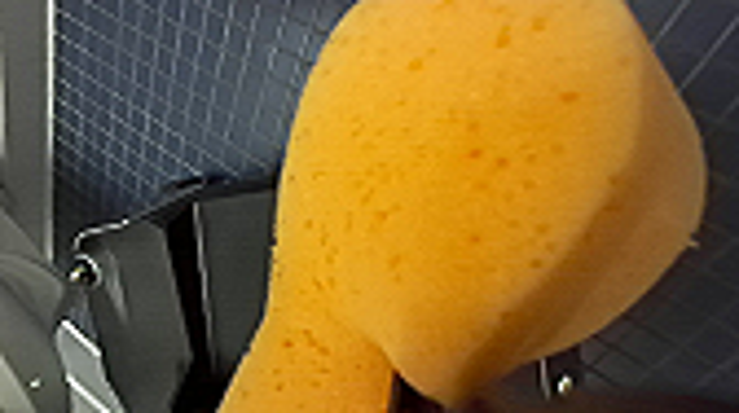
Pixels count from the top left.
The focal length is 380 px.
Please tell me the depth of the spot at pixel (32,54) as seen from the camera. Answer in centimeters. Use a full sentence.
From where the picture was taken, the spot at pixel (32,54) is about 84.8 cm away.
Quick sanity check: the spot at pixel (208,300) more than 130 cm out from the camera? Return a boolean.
false
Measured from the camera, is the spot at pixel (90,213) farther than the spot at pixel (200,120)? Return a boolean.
true
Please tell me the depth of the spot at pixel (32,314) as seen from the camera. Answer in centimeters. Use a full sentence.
The spot at pixel (32,314) lies at roughly 71.9 cm from the camera.
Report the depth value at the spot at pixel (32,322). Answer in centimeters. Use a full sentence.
The photo places the spot at pixel (32,322) at a depth of 69.9 cm.
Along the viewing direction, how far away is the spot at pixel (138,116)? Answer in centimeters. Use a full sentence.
Seen from the camera, the spot at pixel (138,116) lies at a depth of 82.4 cm.
